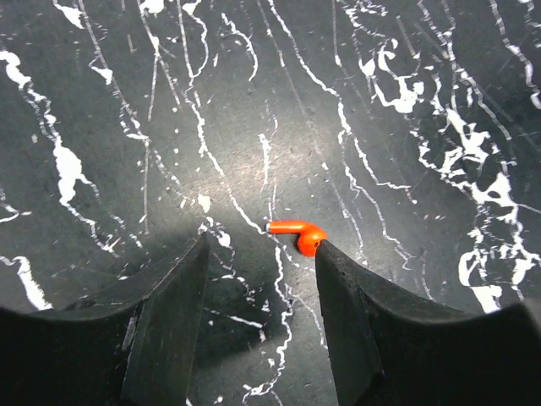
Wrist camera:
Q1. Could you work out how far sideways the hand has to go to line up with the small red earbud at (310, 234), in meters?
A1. right: 0.026

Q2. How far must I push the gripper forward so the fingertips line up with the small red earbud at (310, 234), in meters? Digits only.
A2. 0.020

